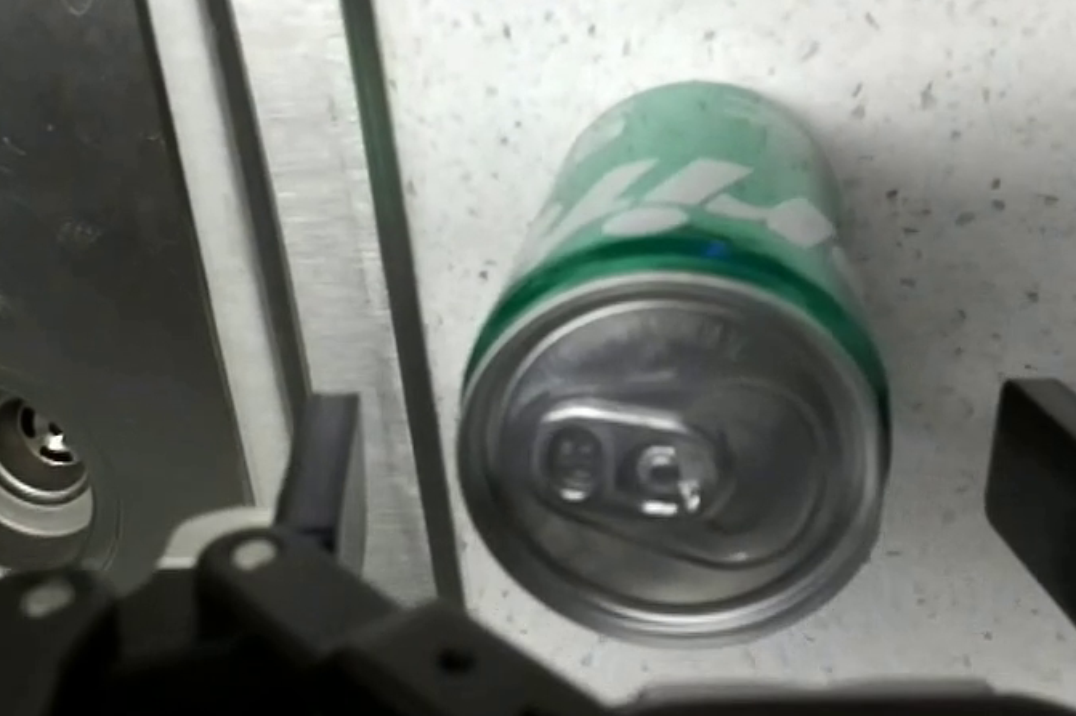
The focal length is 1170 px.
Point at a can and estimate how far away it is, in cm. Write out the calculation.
Position in the image: (672, 447)
Endpoints: (474, 342), (885, 381)
Size in pixels = sqrt((885 - 474)^2 + (381 - 342)^2) = 413 px
Actual size ≈ 5.1 cm
Depth = focal length * actual size / size in pixels = 1170 * 5.1 / 413 = 14.4 cm
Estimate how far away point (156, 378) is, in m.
0.438
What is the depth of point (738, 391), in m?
0.141
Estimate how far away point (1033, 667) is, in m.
0.265
